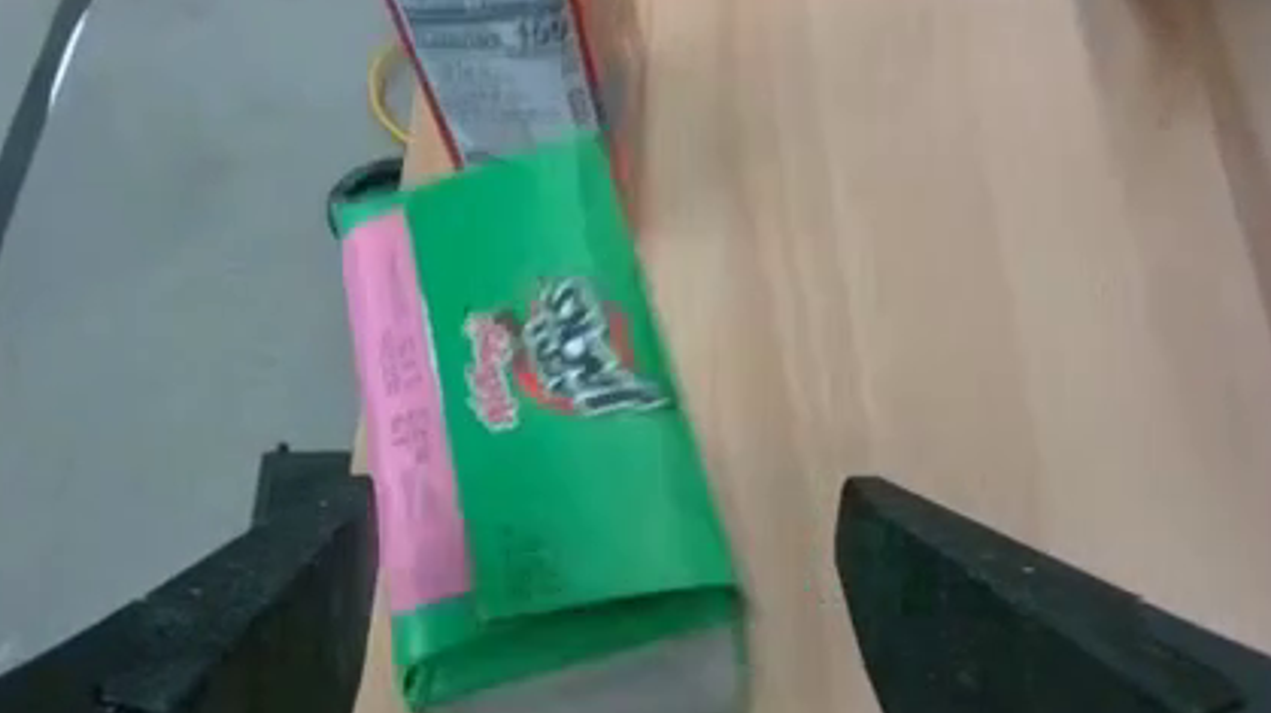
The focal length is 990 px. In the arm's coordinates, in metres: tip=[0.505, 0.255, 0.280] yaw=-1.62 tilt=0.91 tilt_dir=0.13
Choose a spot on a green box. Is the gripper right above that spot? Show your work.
Green box: pixel (559, 447)
Going straight down, the gripper lands at: (614, 522)
Error right in the picture ≈ -0.005 m
Error up in the picture ≈ 0.010 m
Picture right, in the arm's axes = (cos(yaw), sin(yaw)) = (cos(-1.62), sin(-1.62)) = (-0.049, -0.999)
Picture up, in the arm's axes = (-sin(yaw), cos(yaw)) = (0.999, -0.049)
Move = error right × picture right + error up × picture up = -0.005 × (-0.049, -0.999) + 0.010 × (0.999, -0.049) = (0.010, 0.005) m
Goal = tip + move = (0.505, 0.255) + (0.010, 0.005) = (0.515, 0.260) m
Distance to move = √(0.010² + 0.005²) = 0.011 m
Lined up (within 0.02 m)? 0.011 < 0.02, so yes
